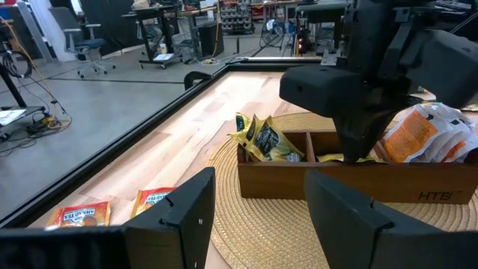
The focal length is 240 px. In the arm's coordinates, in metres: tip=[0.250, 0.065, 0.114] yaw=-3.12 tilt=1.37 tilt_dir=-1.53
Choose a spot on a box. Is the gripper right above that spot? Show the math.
Box: at (358, 180)
Spot straight below the gripper: below the picture
Offset right in the picture ≈ 0.100 m
Offset up in the picture ≈ 0.104 m
Picture right, in the arm's axes = (cos(yaw), sin(yaw)) = (cos(-3.12), sin(-3.12)) = (-1.000, -0.022)
Picture up, in the arm's axes = (-sin(yaw), cos(yaw)) = (0.022, -1.000)
Move = offset right × picture right + offset up × picture up = 0.100 × (-1.000, -0.022) + 0.104 × (0.022, -1.000) = (-0.098, -0.106) m
Goal = tip + move = (0.250, 0.065) + (-0.098, -0.106) = (0.152, -0.041) m
Length of the move = √((-0.098)² + (-0.106)²) = 0.144 m
Lined up (within 0.02 m)? 0.144 ≥ 0.02, so no
